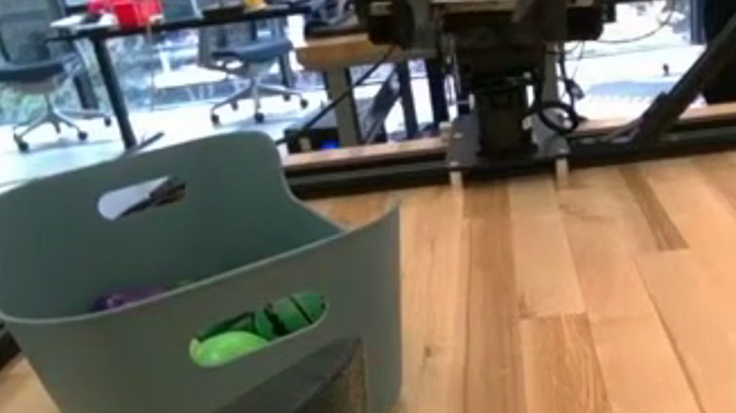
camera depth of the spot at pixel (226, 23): 439.7 centimeters
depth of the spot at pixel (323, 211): 75.1 centimeters
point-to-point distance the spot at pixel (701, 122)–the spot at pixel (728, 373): 44.7 centimeters
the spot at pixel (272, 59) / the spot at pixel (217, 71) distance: 34.2 centimeters
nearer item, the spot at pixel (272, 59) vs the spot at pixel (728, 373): the spot at pixel (728, 373)
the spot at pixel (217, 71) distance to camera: 474.3 centimeters
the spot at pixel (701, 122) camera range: 74.6 centimeters
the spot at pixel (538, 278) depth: 51.9 centimeters
